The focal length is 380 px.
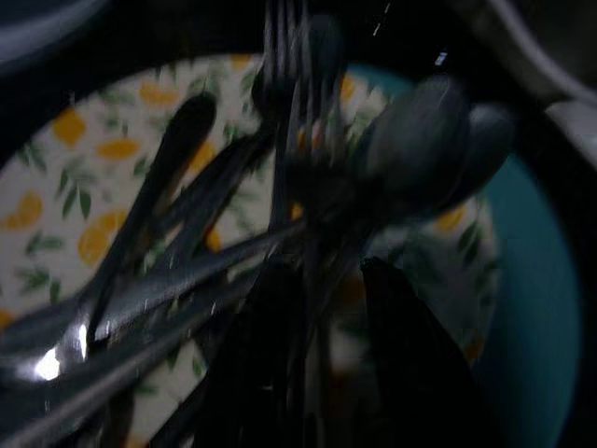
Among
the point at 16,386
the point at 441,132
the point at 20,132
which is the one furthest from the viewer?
the point at 20,132

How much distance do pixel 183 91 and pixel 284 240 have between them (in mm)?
110

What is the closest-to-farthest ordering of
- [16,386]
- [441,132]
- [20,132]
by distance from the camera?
[16,386] < [441,132] < [20,132]

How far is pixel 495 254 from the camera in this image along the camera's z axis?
5.57 inches

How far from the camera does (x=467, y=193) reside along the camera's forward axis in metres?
0.14

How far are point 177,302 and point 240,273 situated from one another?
23 millimetres

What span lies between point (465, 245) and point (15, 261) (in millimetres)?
168

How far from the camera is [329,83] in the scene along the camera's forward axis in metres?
0.18

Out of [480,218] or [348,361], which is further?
[480,218]

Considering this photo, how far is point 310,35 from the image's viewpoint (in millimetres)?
180

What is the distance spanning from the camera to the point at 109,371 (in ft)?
0.36

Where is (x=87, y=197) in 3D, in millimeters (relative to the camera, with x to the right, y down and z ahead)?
(-90, -11, 157)

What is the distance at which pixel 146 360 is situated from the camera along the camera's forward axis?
11.5 cm

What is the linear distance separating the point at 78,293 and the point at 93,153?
70 mm

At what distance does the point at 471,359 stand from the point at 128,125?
0.17 m

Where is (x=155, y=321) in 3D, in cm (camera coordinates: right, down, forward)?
(-4.8, 3.2, 12.3)

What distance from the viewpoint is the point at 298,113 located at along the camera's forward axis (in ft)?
0.50

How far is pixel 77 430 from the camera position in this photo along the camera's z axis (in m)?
0.10

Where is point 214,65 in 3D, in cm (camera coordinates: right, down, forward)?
(-4.6, -8.3, 19.8)

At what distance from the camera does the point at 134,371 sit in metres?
0.11

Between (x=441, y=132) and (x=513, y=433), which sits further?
(x=441, y=132)

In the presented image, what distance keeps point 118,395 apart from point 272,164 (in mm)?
102

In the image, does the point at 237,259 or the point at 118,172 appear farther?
the point at 118,172
